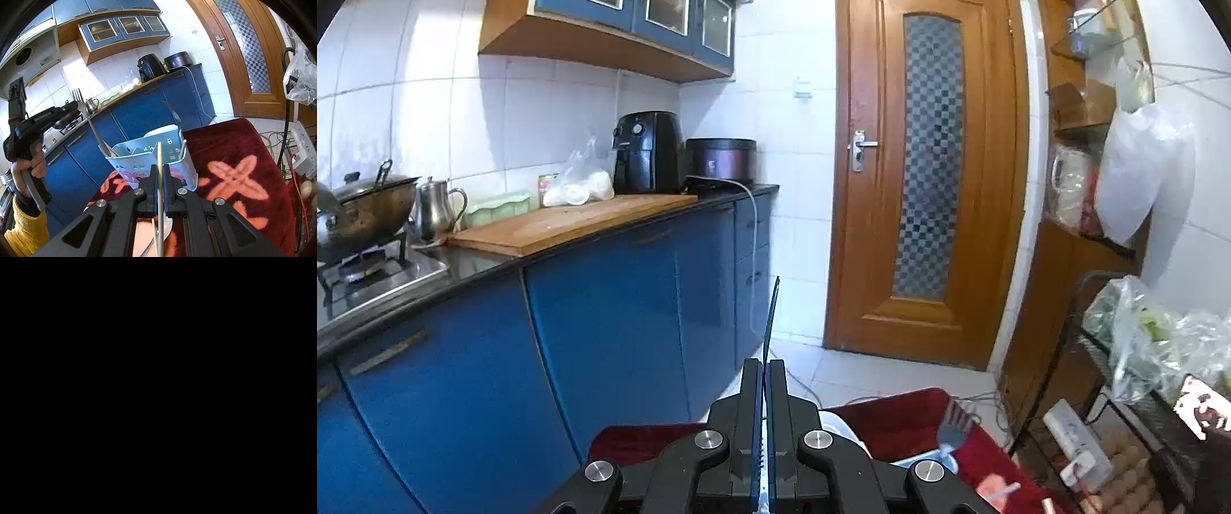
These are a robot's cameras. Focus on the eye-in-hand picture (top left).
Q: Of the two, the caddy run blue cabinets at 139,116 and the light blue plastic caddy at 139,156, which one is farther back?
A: the caddy run blue cabinets
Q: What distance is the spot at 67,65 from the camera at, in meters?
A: 0.829 m
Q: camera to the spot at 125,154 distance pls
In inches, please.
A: 13.0 in
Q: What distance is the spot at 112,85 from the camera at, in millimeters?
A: 1182 mm
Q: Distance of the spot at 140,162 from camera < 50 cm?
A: yep
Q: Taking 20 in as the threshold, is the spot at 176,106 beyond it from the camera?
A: yep
